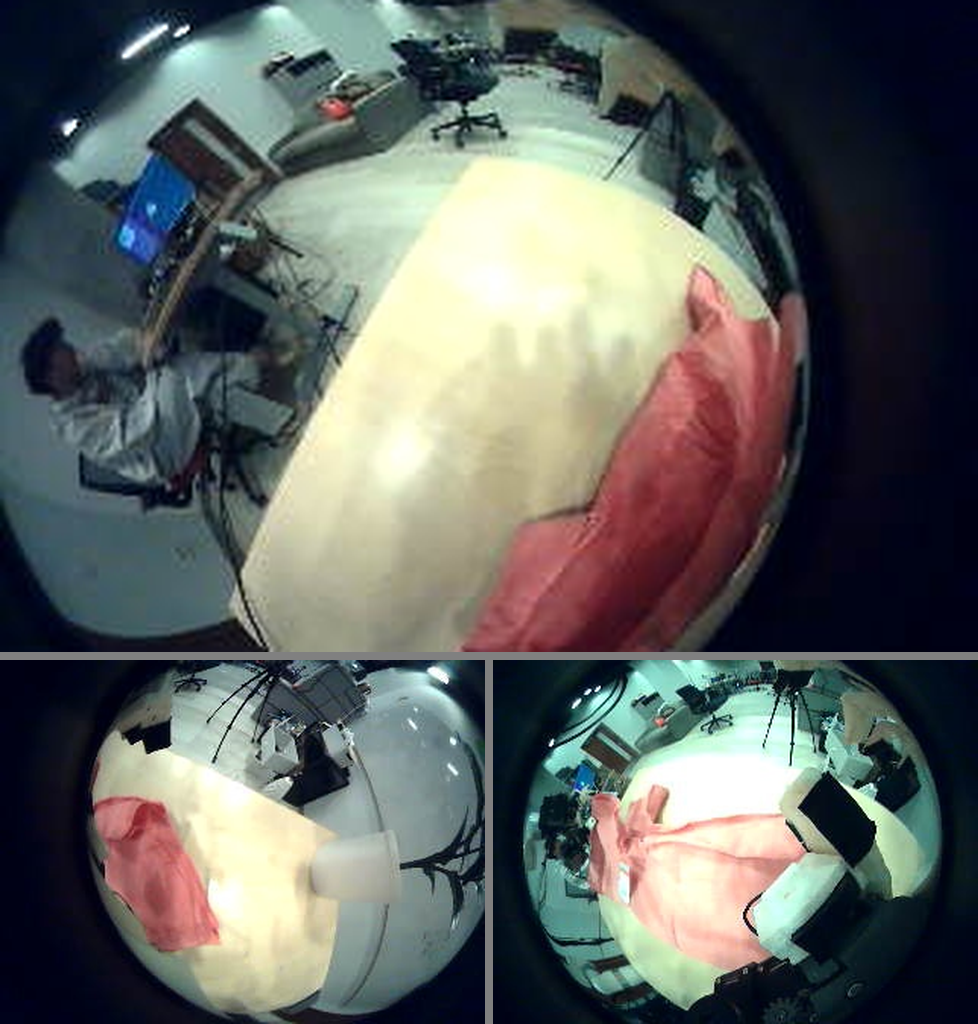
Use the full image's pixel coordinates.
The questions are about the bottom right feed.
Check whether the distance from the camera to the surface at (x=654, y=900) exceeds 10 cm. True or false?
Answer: True.
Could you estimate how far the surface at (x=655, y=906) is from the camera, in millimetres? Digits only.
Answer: 171
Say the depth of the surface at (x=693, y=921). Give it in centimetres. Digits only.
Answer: 15.1
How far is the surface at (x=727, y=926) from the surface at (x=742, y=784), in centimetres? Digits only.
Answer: 22.8
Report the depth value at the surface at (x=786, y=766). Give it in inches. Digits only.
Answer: 6.8
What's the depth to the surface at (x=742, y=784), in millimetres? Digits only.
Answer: 190
